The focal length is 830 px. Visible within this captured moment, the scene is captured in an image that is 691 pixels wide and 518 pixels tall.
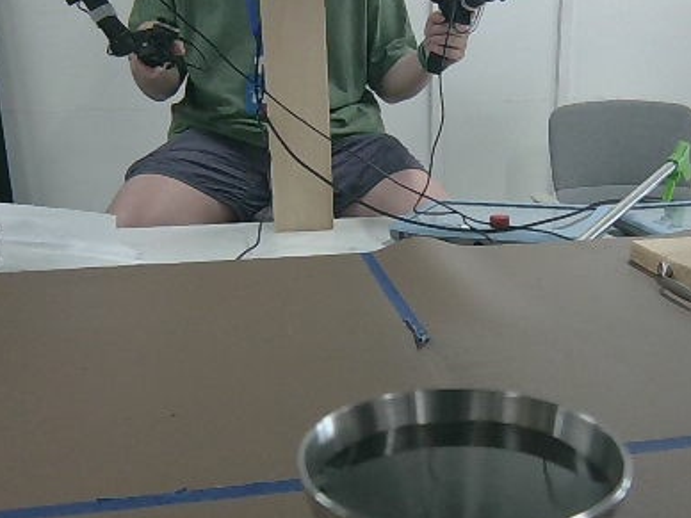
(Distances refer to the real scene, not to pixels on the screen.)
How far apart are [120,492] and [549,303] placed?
0.334m

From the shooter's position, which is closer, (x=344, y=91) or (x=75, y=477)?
(x=75, y=477)

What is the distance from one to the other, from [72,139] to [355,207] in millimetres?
1267

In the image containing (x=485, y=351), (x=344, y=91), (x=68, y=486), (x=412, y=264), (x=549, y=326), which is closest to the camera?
(x=68, y=486)

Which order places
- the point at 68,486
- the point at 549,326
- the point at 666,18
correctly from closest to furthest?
the point at 68,486, the point at 549,326, the point at 666,18

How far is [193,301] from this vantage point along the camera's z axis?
60.8cm

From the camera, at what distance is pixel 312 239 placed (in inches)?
50.60

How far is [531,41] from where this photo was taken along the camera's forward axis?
104.15 inches

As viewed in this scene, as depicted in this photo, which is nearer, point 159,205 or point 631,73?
point 159,205

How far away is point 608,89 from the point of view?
2.714 m

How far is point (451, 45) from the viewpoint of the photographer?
1.513 m

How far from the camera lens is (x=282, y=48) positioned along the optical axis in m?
1.275

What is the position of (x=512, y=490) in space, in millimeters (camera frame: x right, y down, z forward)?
(29, 40, 139)

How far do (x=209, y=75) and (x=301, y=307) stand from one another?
1243mm

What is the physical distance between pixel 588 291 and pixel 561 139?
187.5 centimetres

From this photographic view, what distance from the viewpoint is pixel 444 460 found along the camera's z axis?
0.142 metres

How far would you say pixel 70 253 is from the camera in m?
1.113

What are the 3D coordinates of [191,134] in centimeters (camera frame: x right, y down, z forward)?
(-30.1, -24.4, 168.2)

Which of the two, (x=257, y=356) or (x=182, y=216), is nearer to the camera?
(x=257, y=356)

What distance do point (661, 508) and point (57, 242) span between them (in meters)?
0.952

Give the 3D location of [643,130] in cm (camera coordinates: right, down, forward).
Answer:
(86.5, -37.4, 237.0)

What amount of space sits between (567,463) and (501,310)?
43.3 centimetres

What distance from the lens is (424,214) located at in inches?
49.91
